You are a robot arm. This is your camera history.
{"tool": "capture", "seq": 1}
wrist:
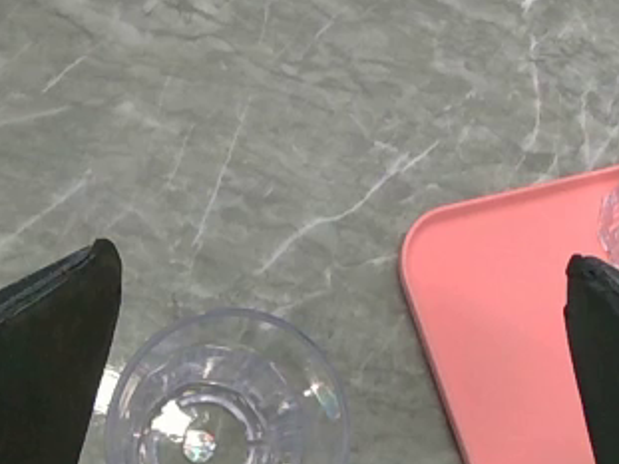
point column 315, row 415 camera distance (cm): 37.0
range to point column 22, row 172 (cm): 37.7
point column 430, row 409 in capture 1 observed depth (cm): 38.8
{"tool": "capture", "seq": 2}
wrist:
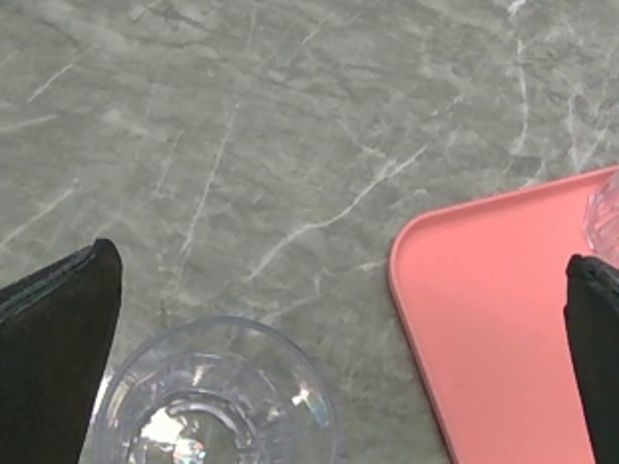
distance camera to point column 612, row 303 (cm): 11.9
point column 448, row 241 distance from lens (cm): 42.2
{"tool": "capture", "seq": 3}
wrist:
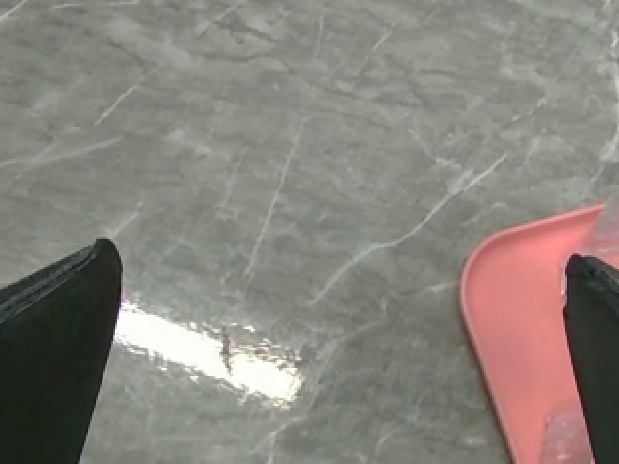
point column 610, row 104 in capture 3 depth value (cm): 42.6
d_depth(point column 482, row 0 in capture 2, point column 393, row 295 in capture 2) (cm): 9.3
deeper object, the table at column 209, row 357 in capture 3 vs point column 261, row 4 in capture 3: point column 261, row 4 in capture 3
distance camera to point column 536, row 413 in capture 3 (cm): 36.9
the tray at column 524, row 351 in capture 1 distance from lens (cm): 40.8
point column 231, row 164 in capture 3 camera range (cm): 39.5
